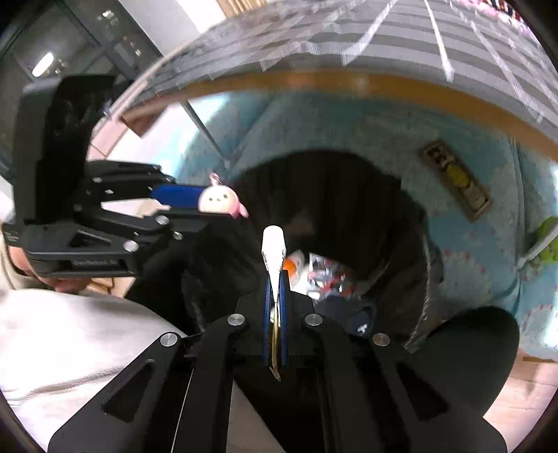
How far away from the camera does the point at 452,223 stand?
0.255 m

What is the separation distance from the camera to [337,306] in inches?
8.76

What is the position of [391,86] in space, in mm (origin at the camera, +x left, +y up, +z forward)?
(-50, 62, 69)

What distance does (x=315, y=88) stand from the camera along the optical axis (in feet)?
0.313

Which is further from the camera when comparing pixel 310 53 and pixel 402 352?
pixel 310 53

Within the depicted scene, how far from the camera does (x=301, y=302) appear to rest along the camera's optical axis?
0.093 meters

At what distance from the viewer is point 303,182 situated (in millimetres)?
219

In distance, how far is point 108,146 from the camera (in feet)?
3.133

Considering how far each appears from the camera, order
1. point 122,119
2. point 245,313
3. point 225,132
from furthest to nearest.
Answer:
point 225,132, point 122,119, point 245,313

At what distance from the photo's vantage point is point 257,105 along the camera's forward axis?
22.34 inches

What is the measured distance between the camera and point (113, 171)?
127mm

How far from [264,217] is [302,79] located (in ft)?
0.588

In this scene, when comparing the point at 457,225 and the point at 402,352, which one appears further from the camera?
the point at 457,225

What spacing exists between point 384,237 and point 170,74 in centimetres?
33.9

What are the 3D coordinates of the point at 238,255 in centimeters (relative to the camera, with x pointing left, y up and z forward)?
(5.1, -3.6, 27.2)

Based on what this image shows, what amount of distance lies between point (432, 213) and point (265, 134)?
399mm

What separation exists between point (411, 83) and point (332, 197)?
152mm
